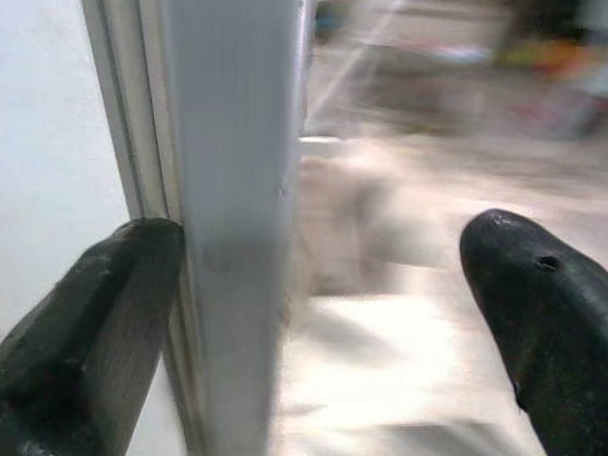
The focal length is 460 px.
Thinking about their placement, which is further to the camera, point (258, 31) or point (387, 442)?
point (387, 442)

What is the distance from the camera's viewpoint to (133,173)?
3.64 inches

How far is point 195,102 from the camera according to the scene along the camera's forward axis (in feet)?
0.297

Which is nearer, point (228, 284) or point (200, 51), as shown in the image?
point (200, 51)

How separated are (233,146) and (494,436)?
0.979 meters

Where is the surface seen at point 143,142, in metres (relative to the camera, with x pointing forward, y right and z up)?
(0.086, -0.031, 0.017)

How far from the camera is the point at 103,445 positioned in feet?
0.228

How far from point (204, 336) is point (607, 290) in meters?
0.096

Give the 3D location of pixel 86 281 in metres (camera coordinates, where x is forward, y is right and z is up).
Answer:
(0.069, -0.033, -0.008)

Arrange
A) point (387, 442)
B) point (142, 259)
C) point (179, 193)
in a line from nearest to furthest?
point (142, 259) → point (179, 193) → point (387, 442)

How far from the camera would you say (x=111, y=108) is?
8.2 centimetres

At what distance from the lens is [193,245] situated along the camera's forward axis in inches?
4.26

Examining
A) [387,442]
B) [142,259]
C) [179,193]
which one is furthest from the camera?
[387,442]

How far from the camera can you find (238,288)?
118 mm

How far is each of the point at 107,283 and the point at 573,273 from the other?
72 millimetres

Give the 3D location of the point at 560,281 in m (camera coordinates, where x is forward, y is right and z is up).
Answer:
(0.070, 0.040, -0.008)

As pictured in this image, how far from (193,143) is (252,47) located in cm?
2.4

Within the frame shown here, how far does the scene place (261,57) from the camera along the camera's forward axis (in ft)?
0.282

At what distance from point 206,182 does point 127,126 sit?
2.1cm

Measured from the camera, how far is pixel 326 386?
91.1 cm

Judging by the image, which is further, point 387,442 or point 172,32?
point 387,442

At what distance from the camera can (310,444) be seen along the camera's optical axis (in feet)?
2.791
